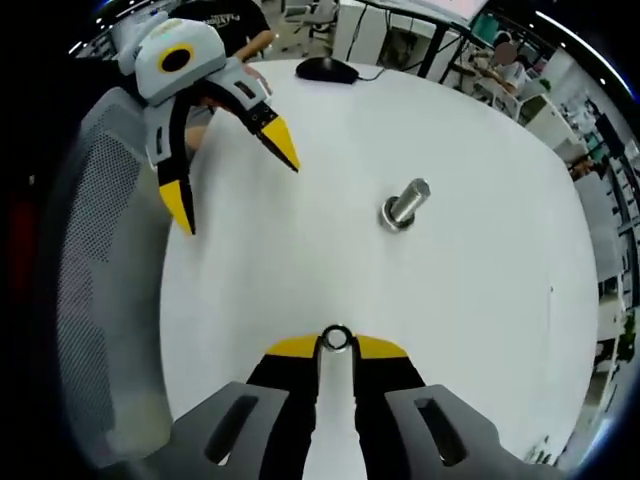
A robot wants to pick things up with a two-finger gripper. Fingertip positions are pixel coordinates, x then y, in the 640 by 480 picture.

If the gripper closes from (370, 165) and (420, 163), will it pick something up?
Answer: No

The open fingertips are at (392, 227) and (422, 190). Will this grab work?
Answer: Yes

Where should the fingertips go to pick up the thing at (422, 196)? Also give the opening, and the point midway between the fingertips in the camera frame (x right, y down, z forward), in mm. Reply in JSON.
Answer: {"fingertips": [[388, 190], [421, 221]], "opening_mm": 41, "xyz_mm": [70, -35, 181]}

